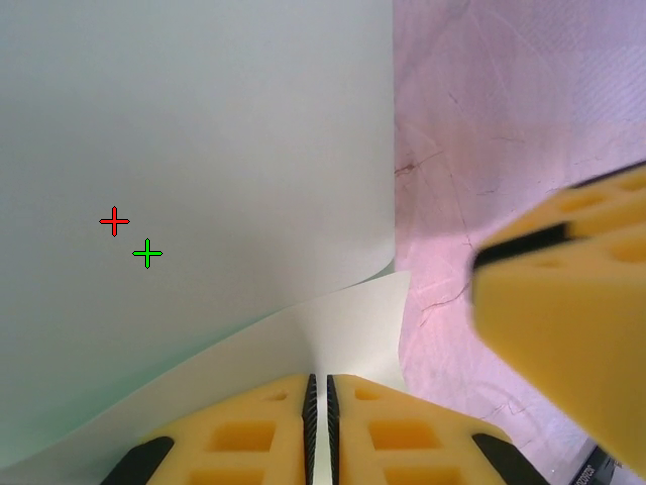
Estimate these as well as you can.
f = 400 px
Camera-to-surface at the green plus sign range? 2.5 inches.
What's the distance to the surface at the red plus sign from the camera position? 2.3 inches.
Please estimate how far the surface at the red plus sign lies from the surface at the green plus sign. 0.3 inches.
